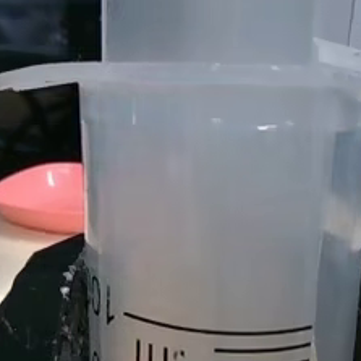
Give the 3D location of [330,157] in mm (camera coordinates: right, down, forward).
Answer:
(17, -3, 73)

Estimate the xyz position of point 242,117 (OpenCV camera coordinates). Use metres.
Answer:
(0.007, -0.007, 0.070)

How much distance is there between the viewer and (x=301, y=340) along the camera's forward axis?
7.4 cm

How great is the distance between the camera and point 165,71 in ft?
0.237

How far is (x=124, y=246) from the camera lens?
0.247 ft

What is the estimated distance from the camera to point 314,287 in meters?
0.074

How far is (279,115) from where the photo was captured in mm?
70

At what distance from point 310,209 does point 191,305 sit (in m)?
0.017

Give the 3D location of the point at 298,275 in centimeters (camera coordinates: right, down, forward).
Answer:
(1.3, 1.1, 7.3)

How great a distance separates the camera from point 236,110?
70 mm

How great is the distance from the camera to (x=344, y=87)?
73 mm

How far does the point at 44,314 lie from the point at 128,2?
0.038 metres

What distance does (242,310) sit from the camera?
0.072 meters

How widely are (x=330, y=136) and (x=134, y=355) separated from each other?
0.112 ft

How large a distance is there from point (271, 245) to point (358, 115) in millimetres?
18

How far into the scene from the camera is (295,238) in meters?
0.072
